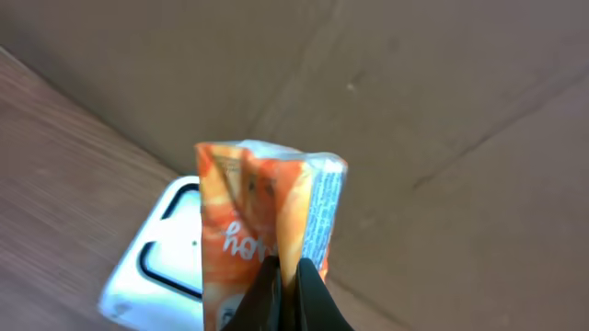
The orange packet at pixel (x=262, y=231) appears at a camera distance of ten centimetres.
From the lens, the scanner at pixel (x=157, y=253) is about twenty-three centimetres away.
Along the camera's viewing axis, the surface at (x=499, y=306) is thirty centimetres out.
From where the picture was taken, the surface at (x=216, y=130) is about thirty centimetres away.
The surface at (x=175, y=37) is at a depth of twenty-five centimetres.
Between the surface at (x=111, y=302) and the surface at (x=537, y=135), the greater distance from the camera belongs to the surface at (x=111, y=302).
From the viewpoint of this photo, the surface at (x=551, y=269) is twenty-five centimetres away.
